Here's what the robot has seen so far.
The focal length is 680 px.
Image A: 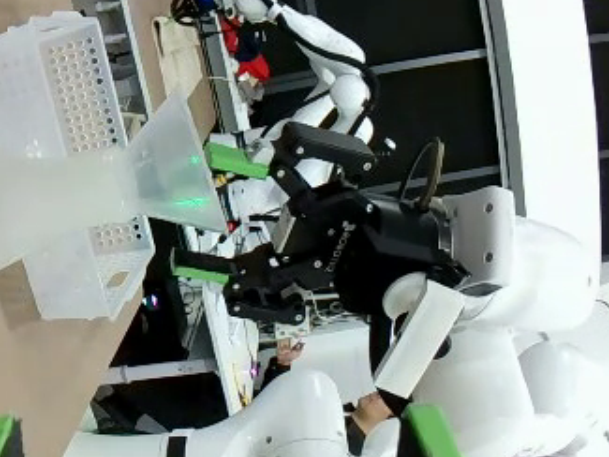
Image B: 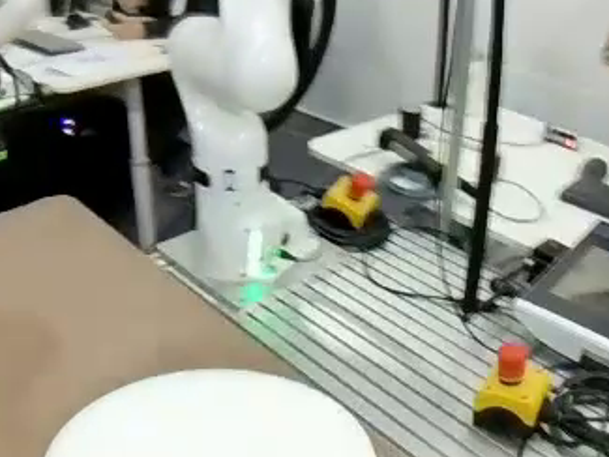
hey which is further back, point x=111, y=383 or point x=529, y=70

point x=529, y=70

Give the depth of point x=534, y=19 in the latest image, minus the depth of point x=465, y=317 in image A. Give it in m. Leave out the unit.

2.06

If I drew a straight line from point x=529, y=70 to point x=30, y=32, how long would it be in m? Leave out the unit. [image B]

2.05

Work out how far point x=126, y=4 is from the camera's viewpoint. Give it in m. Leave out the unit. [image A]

1.64

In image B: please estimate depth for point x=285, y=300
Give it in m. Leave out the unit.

1.03

